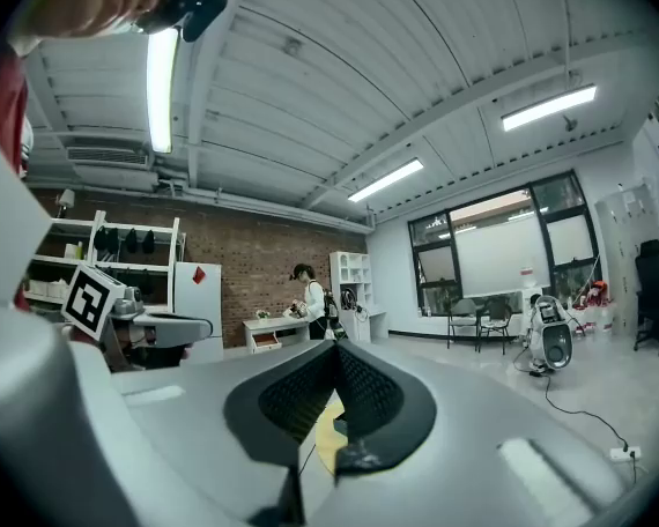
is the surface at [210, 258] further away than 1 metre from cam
Yes
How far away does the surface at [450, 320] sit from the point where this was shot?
2.64 metres
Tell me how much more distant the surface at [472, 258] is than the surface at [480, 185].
0.44 metres
